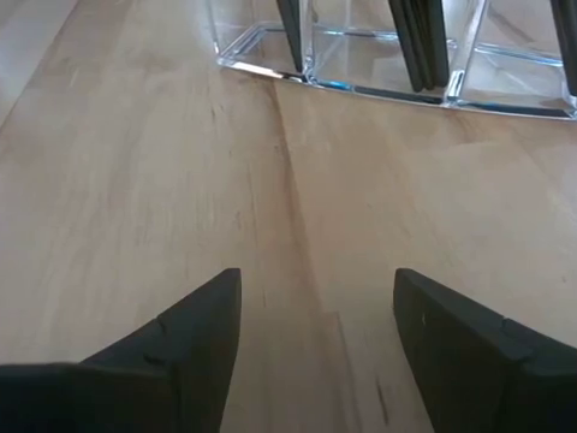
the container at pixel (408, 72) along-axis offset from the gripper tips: 10.2 centimeters.
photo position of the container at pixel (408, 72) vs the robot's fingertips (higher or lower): Higher.
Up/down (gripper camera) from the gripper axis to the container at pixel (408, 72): Up.
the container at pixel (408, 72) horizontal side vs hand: Right.
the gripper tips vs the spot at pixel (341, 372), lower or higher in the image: Higher.
